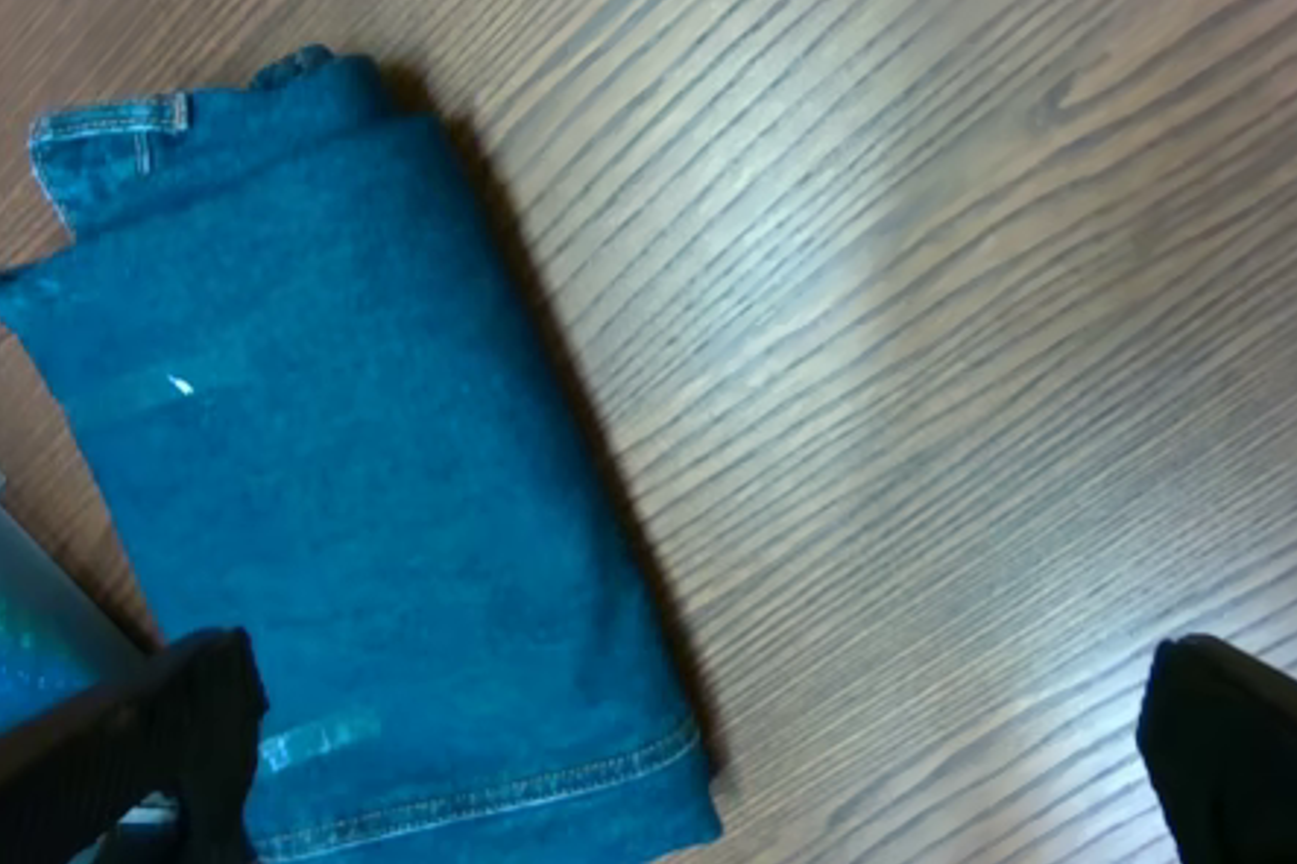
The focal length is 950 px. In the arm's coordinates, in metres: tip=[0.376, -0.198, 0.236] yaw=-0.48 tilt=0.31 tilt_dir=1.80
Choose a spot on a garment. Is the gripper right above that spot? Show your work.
Garment: at (270, 323)
Where the gripper would land: (846, 303)
Offset right in the image ≈ -0.182 m
Offset up in the image ≈ -0.005 m
Image right, in the arm's axes = (cos(yaw), sin(yaw)) = (cos(-0.48), sin(-0.48)) = (0.887, -0.462)
Image up, in the arm's axes = (-sin(yaw), cos(yaw)) = (0.462, 0.887)
Move = offset right · image right + offset up · image up = -0.182 · (0.887, -0.462) + (-0.005) · (0.462, 0.887) = (-0.164, 0.080) m
Target = tip + move = (0.376, -0.198) + (-0.164, 0.080) = (0.212, -0.118) m
Distance to move = √((-0.164)² + 0.080²) = 0.182 m
Lined up (within 0.02 m)? 0.182 ≥ 0.02, so no
